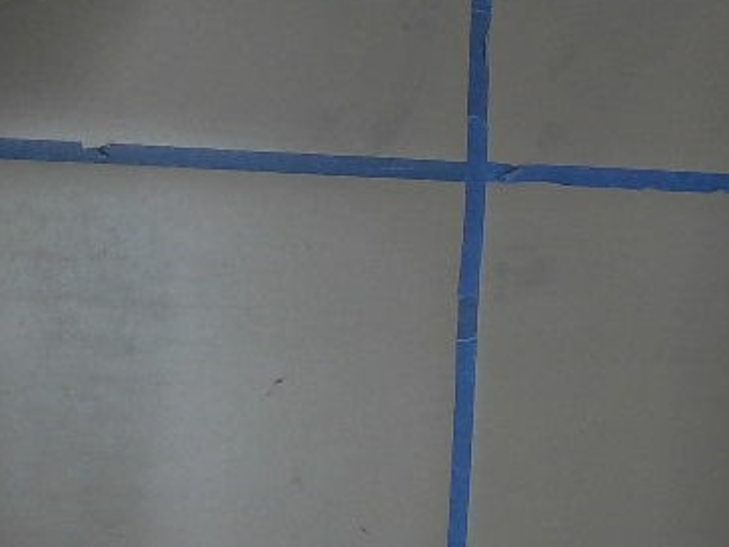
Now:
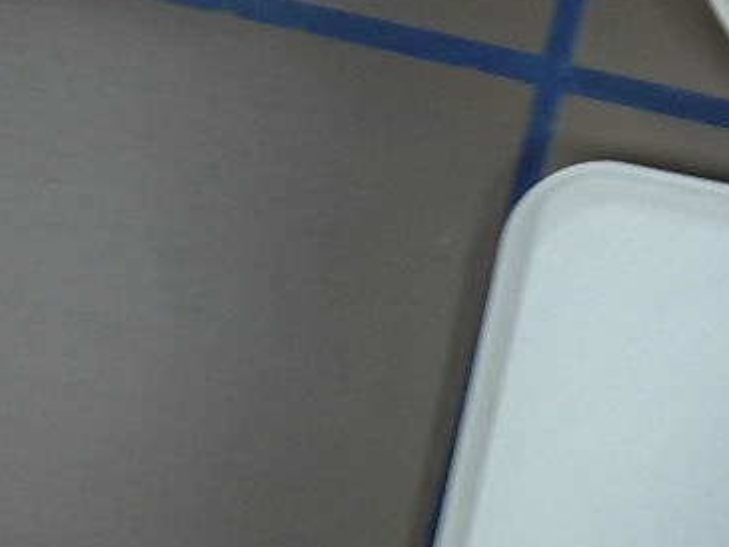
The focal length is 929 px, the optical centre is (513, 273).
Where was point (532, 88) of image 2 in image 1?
out of view
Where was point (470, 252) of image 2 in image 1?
out of view
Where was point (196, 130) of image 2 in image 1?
[706, 276]
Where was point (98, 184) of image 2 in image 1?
[640, 325]
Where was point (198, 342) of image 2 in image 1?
[718, 426]
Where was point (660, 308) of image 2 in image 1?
out of view
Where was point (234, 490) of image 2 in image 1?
out of view
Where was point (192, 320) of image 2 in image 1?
[712, 411]
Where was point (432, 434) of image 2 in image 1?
out of view
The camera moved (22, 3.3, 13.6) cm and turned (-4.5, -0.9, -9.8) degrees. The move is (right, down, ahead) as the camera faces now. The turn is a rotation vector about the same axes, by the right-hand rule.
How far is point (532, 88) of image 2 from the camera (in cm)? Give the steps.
In image 1: out of view, so can't triangulate
Depth ≈ 32.8 cm
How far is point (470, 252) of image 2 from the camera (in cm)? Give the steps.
In image 1: out of view, so can't triangulate
Depth ≈ 34.1 cm
